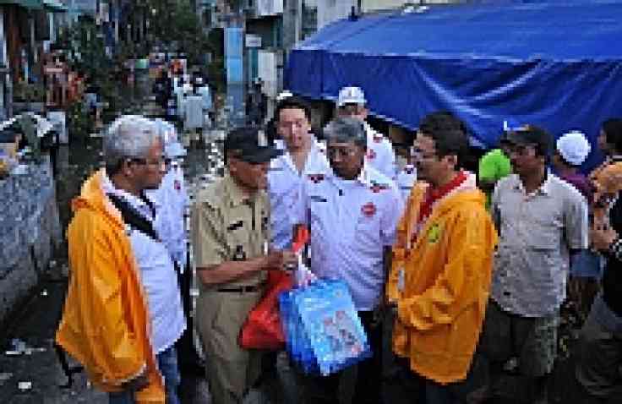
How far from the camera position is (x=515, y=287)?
346cm

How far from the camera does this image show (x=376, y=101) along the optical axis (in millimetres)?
8969

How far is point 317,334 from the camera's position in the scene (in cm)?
275

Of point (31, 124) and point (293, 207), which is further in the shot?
point (31, 124)

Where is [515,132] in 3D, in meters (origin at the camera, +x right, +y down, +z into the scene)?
(1.09, -0.37, 3.22)

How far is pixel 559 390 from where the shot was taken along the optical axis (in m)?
3.95

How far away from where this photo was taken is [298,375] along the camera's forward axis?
332 centimetres

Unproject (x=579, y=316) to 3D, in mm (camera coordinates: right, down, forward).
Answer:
(2064, 881, 4652)

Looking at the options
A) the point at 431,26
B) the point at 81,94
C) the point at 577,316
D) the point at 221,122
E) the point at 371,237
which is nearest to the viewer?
the point at 371,237

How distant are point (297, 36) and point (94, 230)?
24037mm

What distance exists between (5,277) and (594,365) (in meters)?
4.64

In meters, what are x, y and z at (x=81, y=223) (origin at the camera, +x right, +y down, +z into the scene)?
(-0.89, 0.08, 2.35)

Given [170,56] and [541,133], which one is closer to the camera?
[541,133]

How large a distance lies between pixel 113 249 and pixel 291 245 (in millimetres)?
1249

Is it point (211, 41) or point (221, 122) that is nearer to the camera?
point (221, 122)

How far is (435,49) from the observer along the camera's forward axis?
24.3 ft

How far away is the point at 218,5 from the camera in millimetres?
36875

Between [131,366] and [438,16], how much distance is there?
8.48 meters

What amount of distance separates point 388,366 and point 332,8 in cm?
1835

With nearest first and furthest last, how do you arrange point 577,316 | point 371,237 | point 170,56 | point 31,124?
1. point 371,237
2. point 577,316
3. point 31,124
4. point 170,56

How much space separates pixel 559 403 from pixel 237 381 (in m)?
2.18

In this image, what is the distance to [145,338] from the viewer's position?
8.28 feet

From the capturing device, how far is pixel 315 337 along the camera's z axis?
274 centimetres
